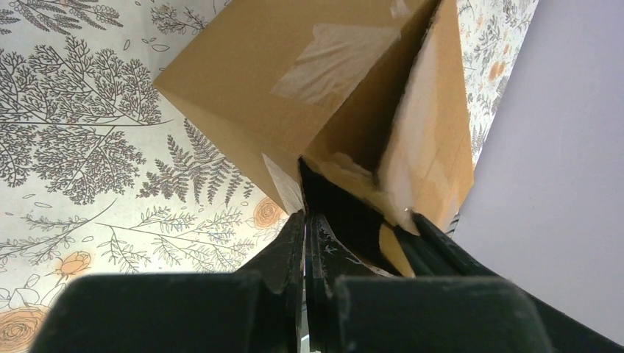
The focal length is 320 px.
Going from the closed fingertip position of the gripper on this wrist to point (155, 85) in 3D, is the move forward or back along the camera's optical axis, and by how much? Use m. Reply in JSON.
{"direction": "forward", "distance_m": 0.069}

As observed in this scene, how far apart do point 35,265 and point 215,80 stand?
180 millimetres

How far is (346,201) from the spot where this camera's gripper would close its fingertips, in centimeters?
2.0

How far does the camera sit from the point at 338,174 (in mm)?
135

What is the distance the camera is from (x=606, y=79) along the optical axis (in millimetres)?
622

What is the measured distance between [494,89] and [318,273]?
29.73 inches

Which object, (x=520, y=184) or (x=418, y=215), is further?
(x=520, y=184)

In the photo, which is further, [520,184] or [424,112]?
[520,184]

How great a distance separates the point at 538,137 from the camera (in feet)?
2.326

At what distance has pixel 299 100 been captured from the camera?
0.447ft

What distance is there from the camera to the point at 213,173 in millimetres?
282

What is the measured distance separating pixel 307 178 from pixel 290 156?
1.2 cm

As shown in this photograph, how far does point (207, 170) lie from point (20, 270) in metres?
0.140

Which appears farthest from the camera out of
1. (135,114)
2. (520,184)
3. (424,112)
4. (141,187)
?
(520,184)

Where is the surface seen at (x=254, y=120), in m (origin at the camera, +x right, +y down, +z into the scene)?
(-0.026, -0.027, 0.141)

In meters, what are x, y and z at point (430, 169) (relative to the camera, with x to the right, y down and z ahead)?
(0.069, -0.006, 0.188)

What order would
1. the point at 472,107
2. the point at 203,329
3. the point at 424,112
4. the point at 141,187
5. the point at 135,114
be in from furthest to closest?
the point at 472,107
the point at 141,187
the point at 135,114
the point at 424,112
the point at 203,329

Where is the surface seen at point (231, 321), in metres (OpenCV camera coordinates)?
(-0.008, 0.014, 0.031)

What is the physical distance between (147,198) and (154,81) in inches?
3.59

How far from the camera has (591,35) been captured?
0.632m

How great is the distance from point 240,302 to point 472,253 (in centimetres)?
93.1

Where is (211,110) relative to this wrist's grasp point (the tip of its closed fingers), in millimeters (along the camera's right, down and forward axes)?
(-51, -54, 14)

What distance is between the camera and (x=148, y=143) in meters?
0.234

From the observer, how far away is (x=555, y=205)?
27.47 inches

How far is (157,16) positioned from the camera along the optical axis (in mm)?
208

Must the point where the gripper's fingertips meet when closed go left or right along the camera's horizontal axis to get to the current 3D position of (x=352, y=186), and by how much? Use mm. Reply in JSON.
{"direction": "right", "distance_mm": 20}

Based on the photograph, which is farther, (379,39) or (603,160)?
(603,160)
